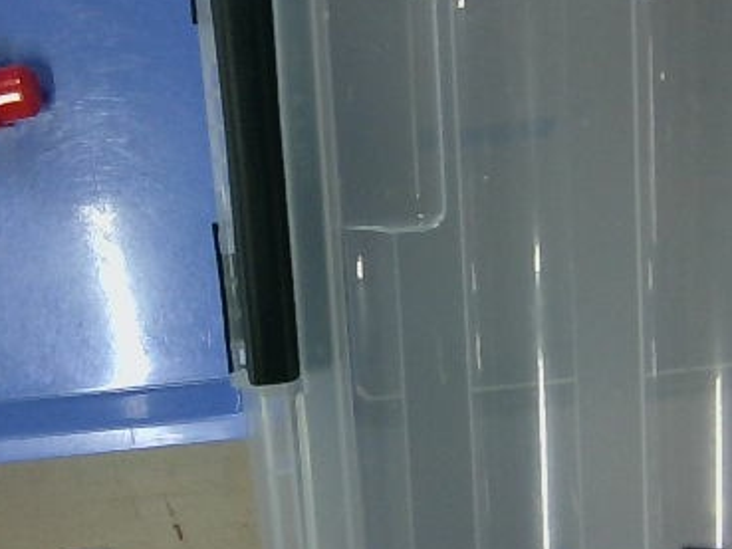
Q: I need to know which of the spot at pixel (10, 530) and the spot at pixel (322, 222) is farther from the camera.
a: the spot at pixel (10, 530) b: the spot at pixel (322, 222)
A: a
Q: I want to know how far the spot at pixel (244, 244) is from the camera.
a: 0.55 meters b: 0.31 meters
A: b
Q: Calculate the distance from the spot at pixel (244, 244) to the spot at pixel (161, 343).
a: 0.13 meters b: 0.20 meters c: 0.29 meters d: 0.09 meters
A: b
